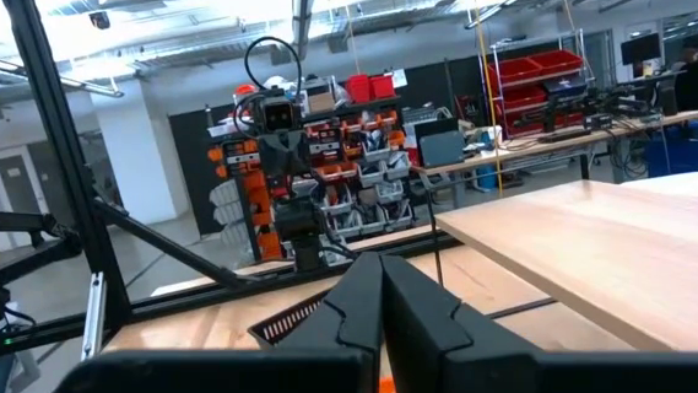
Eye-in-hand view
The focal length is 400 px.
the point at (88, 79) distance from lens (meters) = 3.862
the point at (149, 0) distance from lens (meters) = 3.389
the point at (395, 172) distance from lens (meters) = 2.343
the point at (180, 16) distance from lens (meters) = 3.720
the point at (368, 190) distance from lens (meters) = 2.399
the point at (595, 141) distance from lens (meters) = 2.388
